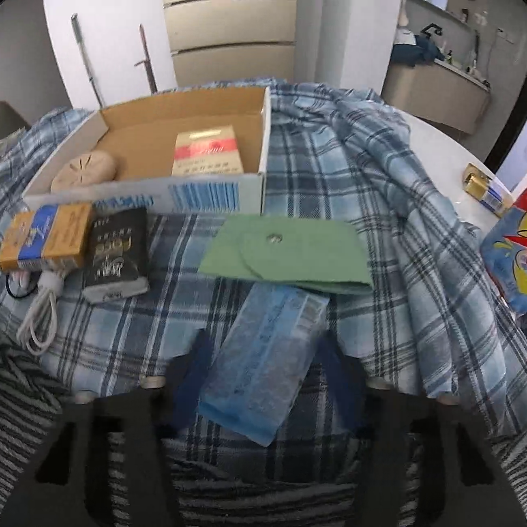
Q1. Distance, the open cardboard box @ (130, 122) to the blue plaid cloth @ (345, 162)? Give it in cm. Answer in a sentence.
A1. The open cardboard box and the blue plaid cloth sit about 28.4 cm from each other.

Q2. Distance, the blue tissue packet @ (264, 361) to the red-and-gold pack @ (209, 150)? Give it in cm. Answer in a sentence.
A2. The blue tissue packet and the red-and-gold pack @ (209, 150) sit about 16.9 cm from each other.

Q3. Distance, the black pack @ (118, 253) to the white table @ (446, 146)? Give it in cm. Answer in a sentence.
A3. The black pack @ (118, 253) and the white table sit about 44.5 cm from each other.

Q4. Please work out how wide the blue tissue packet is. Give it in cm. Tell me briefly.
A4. For the blue tissue packet, the width is 4.2 cm.

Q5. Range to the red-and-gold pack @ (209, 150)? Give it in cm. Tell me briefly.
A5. The depth of the red-and-gold pack @ (209, 150) is 18.8 cm.

